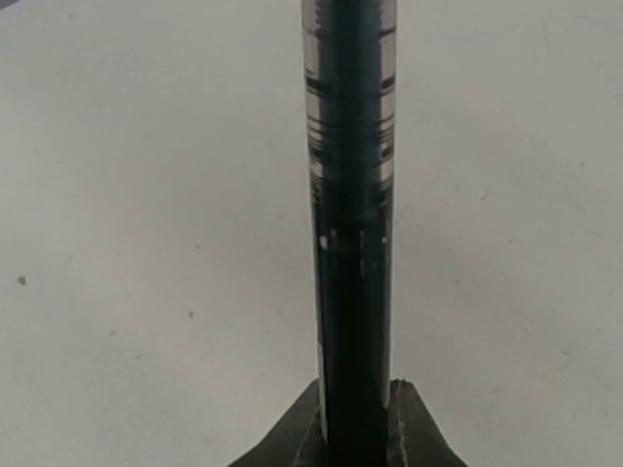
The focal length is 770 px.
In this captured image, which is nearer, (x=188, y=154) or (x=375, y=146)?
(x=375, y=146)

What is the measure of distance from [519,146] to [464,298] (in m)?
0.121

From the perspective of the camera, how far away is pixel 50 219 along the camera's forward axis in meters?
0.491

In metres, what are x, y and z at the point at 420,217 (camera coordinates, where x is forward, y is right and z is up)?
(0.455, 0.065, 0.009)

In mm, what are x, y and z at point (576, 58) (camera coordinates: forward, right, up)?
(528, 182, 121)

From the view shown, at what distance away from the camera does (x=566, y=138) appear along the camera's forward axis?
1.578 ft

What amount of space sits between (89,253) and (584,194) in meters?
0.295

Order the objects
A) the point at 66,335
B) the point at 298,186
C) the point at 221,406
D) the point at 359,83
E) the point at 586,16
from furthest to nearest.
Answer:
the point at 586,16, the point at 298,186, the point at 66,335, the point at 221,406, the point at 359,83

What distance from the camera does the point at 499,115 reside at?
501mm

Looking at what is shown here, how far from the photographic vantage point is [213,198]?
48.5 centimetres

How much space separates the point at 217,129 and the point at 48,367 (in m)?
0.190

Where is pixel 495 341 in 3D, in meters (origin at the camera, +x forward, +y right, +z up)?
(0.395, 0.097, -0.057)

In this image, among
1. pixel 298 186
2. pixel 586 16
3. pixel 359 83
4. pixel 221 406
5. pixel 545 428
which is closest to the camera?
pixel 359 83

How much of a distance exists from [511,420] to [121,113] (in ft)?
1.098

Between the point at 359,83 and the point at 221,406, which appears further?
the point at 221,406

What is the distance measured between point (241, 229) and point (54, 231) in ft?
0.375

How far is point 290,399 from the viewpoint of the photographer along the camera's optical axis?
0.390m

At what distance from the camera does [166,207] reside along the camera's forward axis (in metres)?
0.485

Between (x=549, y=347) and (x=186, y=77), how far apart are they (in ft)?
1.043

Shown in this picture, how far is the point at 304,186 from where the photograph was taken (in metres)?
0.482

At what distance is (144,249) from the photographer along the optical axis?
466mm

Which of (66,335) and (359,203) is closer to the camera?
(359,203)

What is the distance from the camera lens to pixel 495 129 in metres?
0.493
